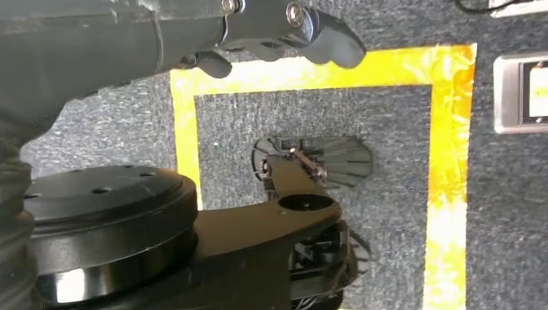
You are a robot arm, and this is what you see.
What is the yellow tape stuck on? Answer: The yellow tape is on the grey carpet.
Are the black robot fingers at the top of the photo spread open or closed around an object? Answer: They are open, with nothing held in them.
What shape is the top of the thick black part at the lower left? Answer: It is round, like a disc.
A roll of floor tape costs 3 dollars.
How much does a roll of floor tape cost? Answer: A roll of floor tape costs 3 dollars.
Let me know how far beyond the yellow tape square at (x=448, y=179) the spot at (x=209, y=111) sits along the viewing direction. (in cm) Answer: Roughly 17.5 centimeters
